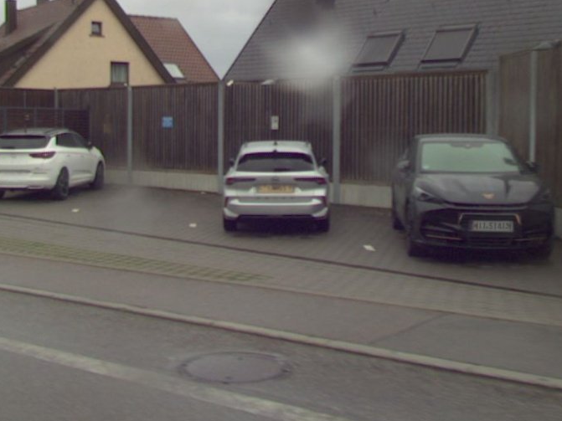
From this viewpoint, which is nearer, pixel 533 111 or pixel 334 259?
pixel 334 259

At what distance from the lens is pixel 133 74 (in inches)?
1548

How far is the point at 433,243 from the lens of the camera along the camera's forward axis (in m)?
10.8

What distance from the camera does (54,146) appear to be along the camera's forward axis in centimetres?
1875

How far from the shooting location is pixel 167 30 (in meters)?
46.0

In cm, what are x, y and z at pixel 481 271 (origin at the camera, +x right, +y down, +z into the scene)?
(243, 72, 1060)

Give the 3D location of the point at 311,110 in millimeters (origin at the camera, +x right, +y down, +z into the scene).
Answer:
(662, -2144, 18397)

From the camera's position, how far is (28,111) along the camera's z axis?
2395cm

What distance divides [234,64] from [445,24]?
8562 mm

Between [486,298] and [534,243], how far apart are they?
2.91 feet

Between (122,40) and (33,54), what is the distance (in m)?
4.41

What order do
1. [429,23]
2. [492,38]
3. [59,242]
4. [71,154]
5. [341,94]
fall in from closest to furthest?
[59,242], [341,94], [71,154], [492,38], [429,23]

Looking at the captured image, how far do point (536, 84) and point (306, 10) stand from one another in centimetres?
1946

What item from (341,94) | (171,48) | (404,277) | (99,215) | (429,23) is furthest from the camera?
(171,48)

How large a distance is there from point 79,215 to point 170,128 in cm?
562

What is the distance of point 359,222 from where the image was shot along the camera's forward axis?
15681mm

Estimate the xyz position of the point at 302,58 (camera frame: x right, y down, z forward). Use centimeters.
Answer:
(75, -536, 3012)

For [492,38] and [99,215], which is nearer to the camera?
[99,215]

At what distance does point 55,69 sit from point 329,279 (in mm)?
30058

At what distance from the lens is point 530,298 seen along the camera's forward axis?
9.00 meters

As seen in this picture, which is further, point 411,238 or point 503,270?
point 411,238

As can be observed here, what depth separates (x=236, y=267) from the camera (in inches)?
409

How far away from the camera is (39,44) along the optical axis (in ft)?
122
